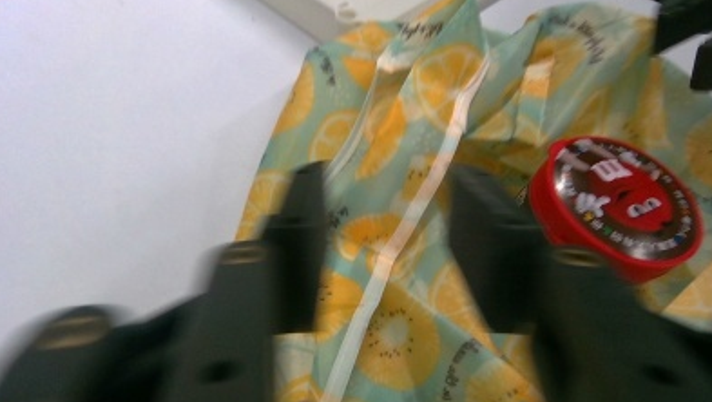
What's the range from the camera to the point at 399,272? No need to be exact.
18 cm
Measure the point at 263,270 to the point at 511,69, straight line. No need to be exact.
19 cm
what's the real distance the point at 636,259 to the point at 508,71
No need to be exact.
11 cm
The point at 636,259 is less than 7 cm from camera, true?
no
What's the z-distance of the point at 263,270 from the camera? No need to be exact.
7 cm
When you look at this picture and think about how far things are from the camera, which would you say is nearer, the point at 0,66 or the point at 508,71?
the point at 508,71
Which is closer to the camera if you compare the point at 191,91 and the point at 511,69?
the point at 511,69
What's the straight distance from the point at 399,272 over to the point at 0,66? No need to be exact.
29 cm
